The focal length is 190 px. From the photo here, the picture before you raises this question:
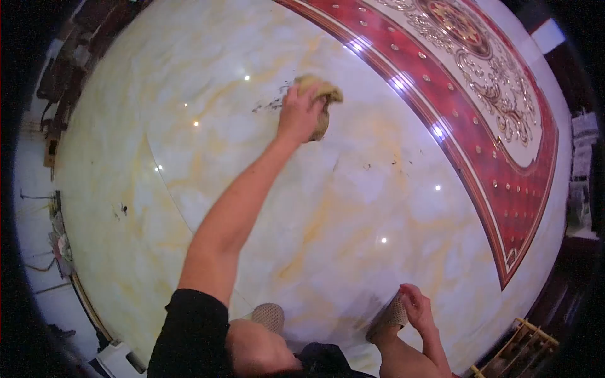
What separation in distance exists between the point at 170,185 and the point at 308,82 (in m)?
0.551

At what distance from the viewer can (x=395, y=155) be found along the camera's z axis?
1.703 feet

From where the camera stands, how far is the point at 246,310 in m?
0.509

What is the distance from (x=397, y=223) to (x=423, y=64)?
589 mm

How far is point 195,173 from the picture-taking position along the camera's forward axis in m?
0.544

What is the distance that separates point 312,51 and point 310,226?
557 millimetres

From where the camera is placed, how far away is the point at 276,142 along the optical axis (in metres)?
0.323

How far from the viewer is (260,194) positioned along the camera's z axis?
11.54 inches

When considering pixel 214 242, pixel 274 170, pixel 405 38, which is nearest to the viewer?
pixel 214 242

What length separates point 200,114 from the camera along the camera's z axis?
0.558 meters

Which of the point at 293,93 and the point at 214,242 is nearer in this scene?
the point at 214,242

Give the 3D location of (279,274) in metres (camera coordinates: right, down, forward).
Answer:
(-0.090, 0.255, 0.522)

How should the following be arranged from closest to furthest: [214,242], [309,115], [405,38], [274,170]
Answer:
[214,242]
[274,170]
[309,115]
[405,38]

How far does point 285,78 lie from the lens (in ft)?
1.753

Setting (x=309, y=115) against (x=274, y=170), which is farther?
(x=309, y=115)

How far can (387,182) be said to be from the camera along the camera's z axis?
0.523m

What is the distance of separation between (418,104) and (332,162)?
0.350m

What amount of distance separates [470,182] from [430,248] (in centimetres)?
27.3

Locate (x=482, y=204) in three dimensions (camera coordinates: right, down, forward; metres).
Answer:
(0.632, 0.063, 0.490)

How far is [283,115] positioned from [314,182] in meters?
0.221

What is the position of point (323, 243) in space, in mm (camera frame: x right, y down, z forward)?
(39, 157, 528)

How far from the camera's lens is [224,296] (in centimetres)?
19.6
